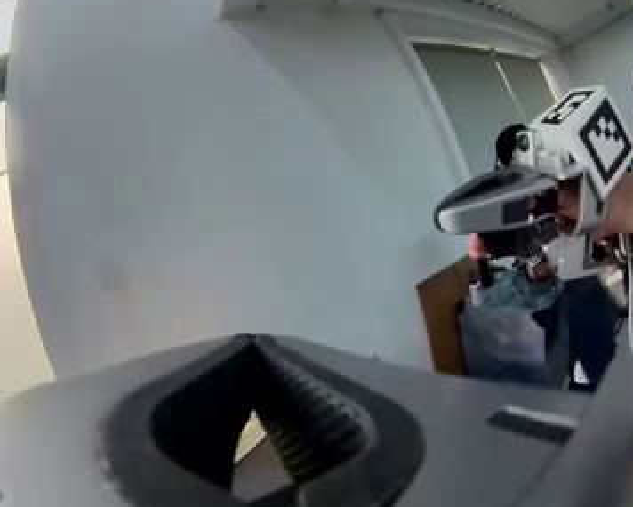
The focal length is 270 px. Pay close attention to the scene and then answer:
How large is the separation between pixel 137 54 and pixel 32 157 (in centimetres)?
70.1

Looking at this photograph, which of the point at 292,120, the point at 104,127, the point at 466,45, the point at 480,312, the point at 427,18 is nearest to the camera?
the point at 104,127

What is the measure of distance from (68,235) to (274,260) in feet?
2.879

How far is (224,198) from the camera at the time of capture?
1050 mm

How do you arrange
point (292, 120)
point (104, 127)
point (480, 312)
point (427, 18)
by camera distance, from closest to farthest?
point (104, 127) < point (292, 120) < point (480, 312) < point (427, 18)

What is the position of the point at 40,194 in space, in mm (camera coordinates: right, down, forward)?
(-1126, -198, 723)

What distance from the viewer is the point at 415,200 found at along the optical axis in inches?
57.44

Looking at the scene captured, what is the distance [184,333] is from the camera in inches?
38.99

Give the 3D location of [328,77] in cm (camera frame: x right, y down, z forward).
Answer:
(9.9, -93.2, 126.1)

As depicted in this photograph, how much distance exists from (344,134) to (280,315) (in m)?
0.926

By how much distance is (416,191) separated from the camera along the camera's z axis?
1468 mm

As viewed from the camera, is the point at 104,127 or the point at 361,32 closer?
the point at 104,127

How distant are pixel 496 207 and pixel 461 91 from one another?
8.191 ft

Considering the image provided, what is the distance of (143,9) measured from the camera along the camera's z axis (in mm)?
839

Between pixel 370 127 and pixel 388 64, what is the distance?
0.532 meters

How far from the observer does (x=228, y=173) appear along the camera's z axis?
3.459ft

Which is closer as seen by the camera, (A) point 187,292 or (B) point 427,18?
(A) point 187,292

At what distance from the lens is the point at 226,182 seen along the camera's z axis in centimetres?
105.1

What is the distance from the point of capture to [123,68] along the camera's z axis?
836 mm

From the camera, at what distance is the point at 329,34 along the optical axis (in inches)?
50.47

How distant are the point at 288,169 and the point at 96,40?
1197 millimetres

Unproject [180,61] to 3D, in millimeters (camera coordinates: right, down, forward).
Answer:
(-613, -903, 946)
